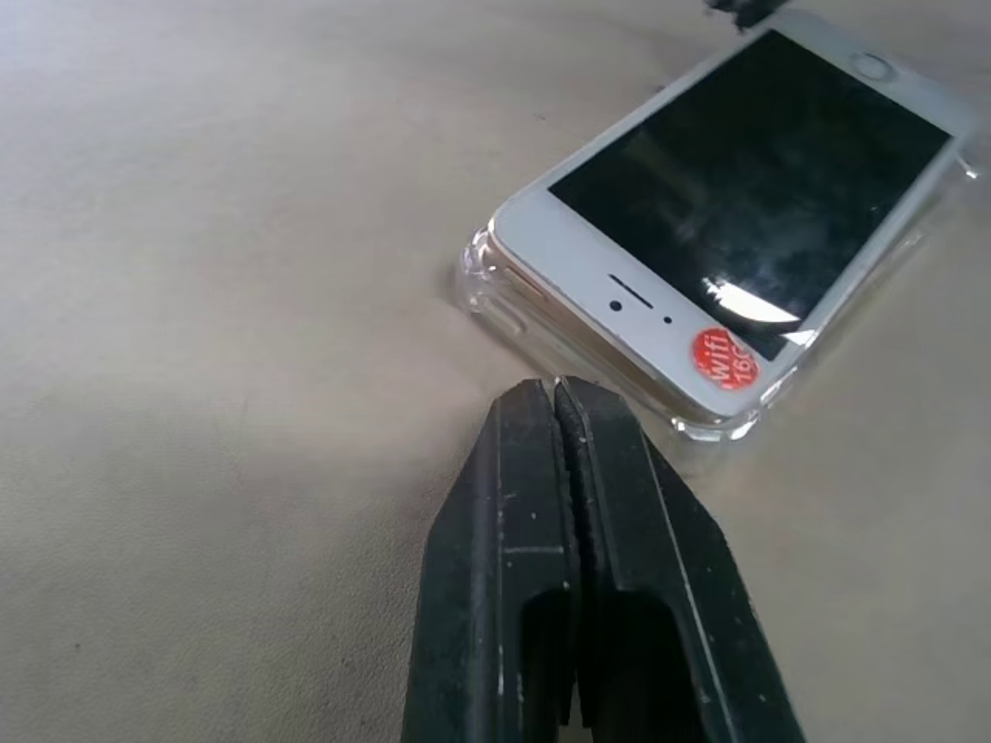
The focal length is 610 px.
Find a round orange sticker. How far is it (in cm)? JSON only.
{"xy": [723, 359], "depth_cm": 10.4}
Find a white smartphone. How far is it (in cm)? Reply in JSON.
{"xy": [717, 225], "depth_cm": 11.9}
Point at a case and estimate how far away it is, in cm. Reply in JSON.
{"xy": [565, 347], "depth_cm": 10.9}
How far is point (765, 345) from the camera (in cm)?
10.6
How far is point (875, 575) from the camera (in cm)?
9.9
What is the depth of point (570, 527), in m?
0.063
